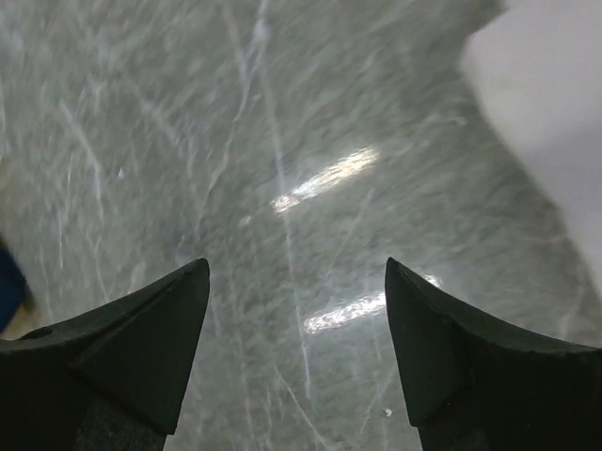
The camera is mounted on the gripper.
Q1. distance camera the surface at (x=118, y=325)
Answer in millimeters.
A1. 83

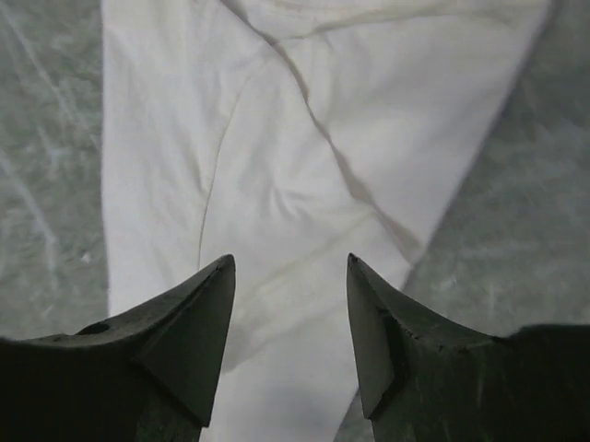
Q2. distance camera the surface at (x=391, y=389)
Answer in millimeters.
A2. 72

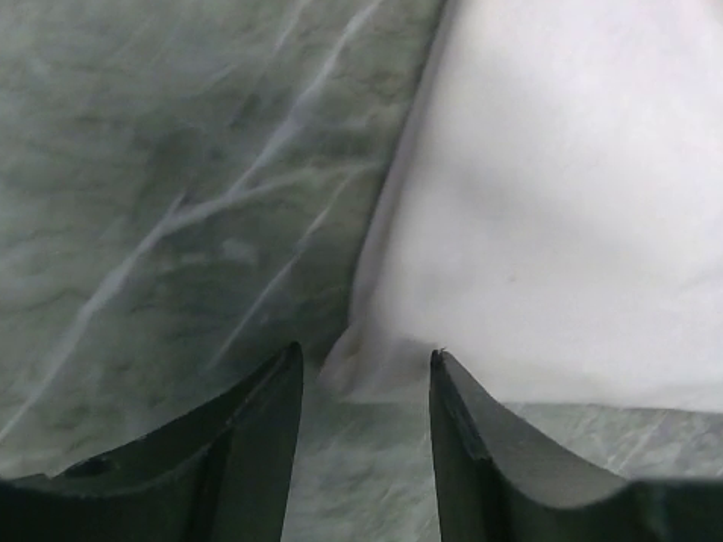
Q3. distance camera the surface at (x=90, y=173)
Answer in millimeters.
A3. 119

